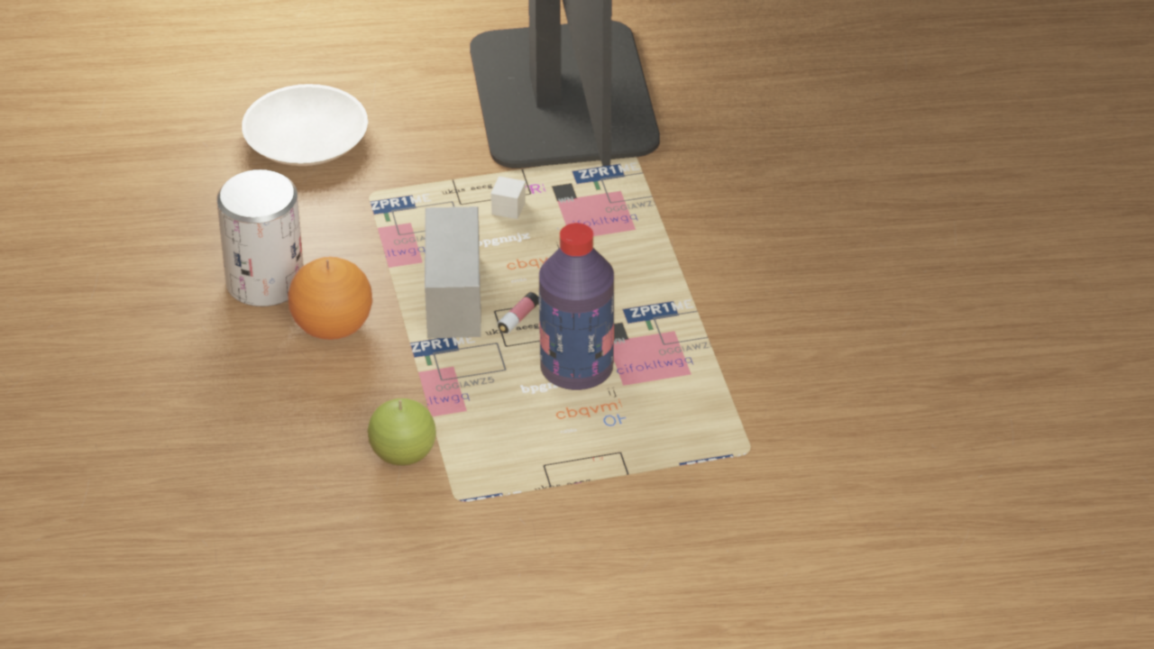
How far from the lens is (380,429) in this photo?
101.00 inches

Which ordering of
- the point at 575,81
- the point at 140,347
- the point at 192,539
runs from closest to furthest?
1. the point at 192,539
2. the point at 140,347
3. the point at 575,81

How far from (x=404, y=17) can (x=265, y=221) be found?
0.478m

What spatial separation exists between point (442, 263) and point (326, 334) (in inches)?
4.87

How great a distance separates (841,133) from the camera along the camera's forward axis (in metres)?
2.941

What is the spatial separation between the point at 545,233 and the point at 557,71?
0.193m

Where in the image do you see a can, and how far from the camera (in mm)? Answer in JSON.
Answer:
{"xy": [260, 236], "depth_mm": 2689}

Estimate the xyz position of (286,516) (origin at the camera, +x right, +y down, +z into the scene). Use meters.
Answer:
(-0.251, 0.166, 2.551)

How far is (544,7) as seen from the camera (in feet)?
9.435

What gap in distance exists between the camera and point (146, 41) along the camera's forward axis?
3057 mm

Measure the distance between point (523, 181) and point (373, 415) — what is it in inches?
14.35

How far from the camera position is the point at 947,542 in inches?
99.51

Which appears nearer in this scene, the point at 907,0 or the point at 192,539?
the point at 192,539

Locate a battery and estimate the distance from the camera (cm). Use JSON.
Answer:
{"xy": [517, 313], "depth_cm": 272.4}

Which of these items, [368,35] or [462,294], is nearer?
[462,294]

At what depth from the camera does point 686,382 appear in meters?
2.674

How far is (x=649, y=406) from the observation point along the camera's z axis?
8.697 ft

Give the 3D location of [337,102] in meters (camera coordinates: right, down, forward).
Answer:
(-0.240, -0.222, 2.954)

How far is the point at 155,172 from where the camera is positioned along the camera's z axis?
289.9 centimetres
